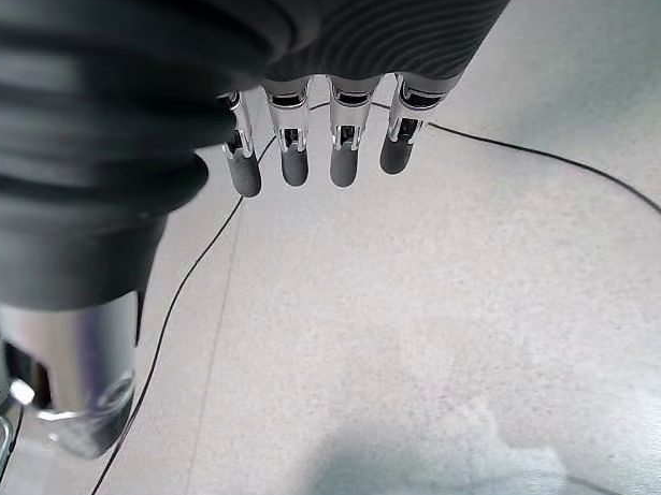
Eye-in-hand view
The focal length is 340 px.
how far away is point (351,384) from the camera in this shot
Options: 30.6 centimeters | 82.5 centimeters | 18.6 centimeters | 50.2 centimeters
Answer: 50.2 centimeters
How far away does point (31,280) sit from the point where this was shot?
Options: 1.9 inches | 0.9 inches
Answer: 1.9 inches
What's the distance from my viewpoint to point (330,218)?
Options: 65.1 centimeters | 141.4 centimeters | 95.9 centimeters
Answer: 65.1 centimeters
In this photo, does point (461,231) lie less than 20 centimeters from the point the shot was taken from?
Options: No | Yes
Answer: No
